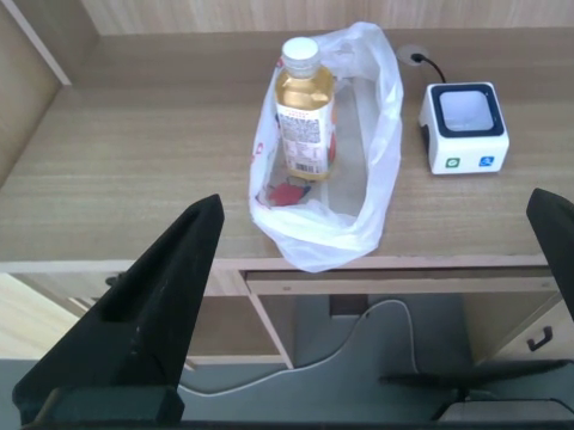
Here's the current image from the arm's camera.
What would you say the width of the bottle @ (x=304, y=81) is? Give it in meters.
0.058

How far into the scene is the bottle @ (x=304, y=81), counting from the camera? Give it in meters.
0.389

